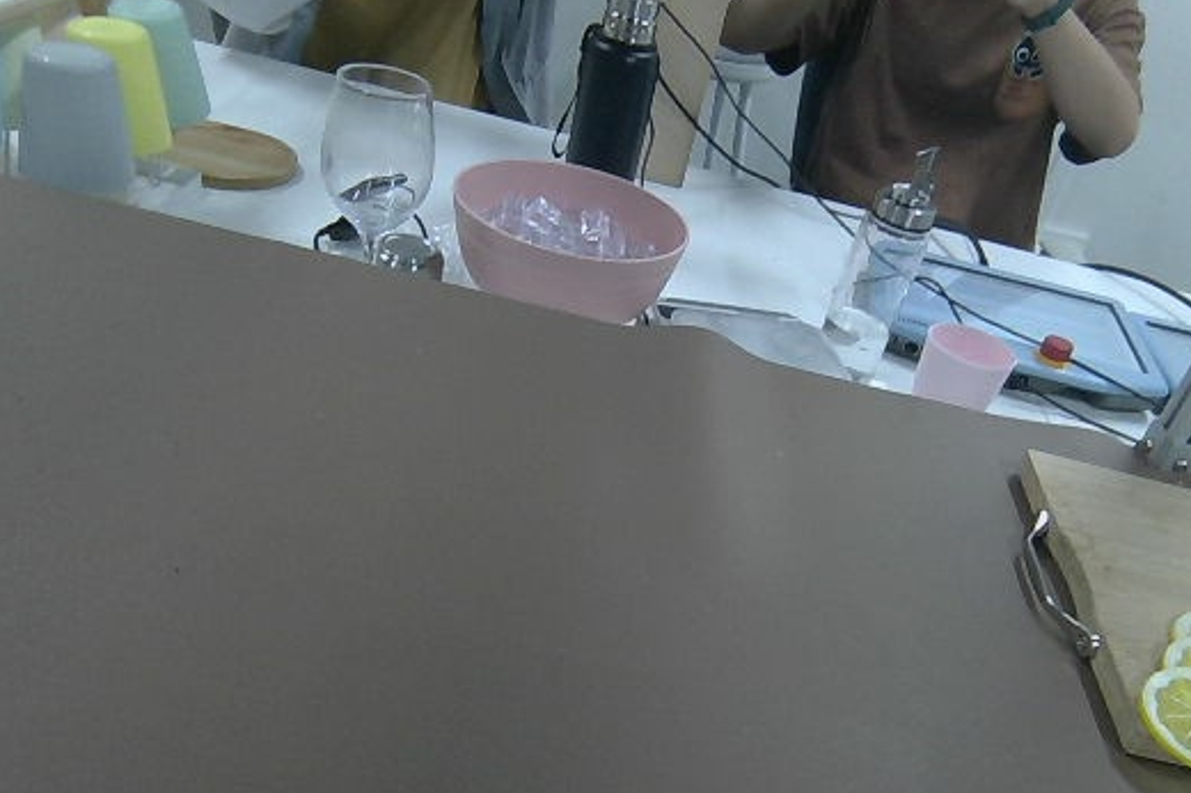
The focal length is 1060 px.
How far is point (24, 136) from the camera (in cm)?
71.4
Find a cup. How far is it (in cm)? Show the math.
Location: (963, 370)
Edges: (922, 355), (1007, 376)
Apparent span = √((1007 − 922)² + (376 − 355)²) = 88 px
Actual span ≈ 6.9 cm
Distance = focal length × actual span / apparent span = 1060 × 6.9 / 88 = 83.1 cm
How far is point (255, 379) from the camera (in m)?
0.56
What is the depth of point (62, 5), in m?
0.78
